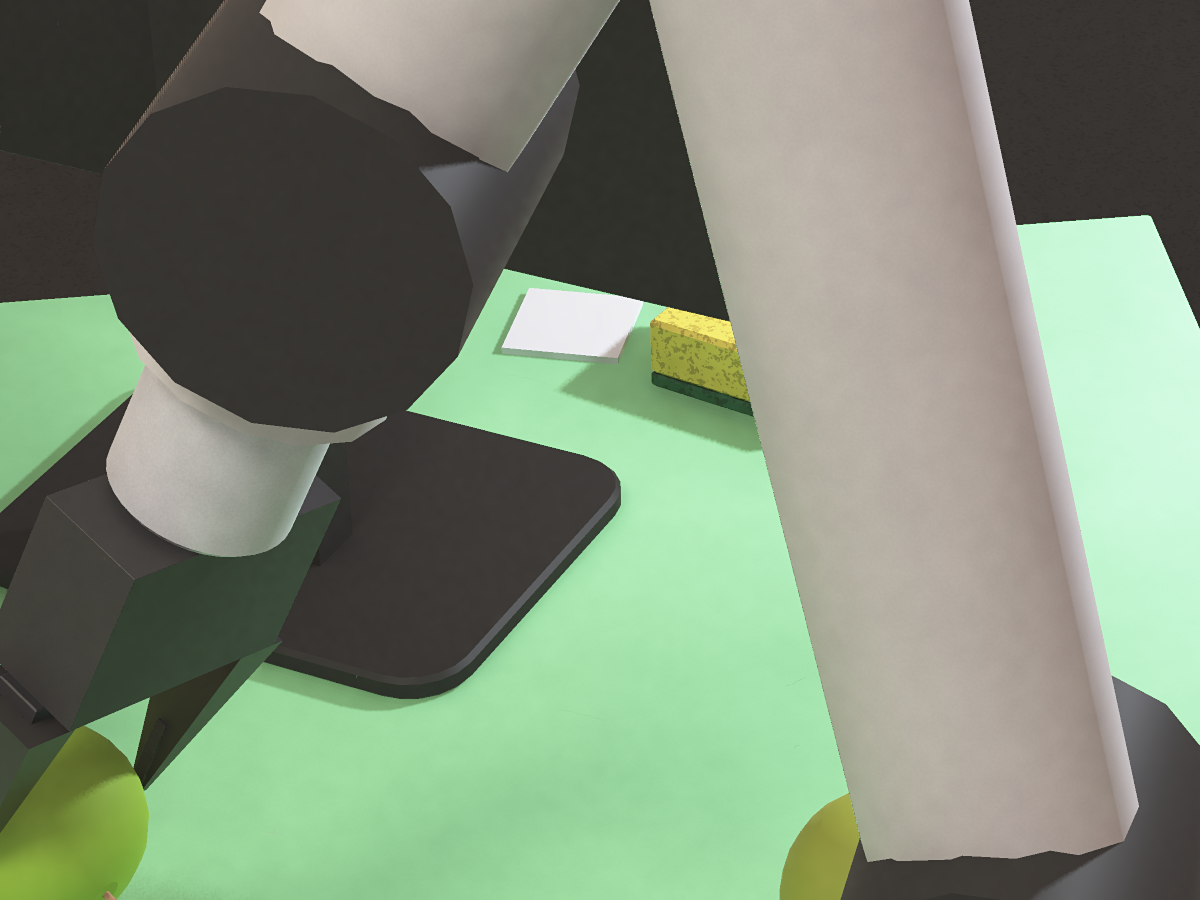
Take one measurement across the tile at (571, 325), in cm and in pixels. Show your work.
Physical size: about 5.1 cm
Endpoints: (514, 320), (631, 331)
Size in pixels = sqrt((631 - 514)^2 + (331 - 320)^2) = 118 px
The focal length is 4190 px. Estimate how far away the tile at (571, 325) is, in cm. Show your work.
Depth = focal length * physical size / size in pixels = 4190 * 5.1 / 118 = 181.1 cm
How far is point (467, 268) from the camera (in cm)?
111.2
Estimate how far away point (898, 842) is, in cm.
119.3
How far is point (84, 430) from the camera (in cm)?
173.4
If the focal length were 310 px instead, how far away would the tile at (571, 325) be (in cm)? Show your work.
Depth = focal length * physical size / size in pixels = 310 * 5.1 / 118 = 13.4 cm
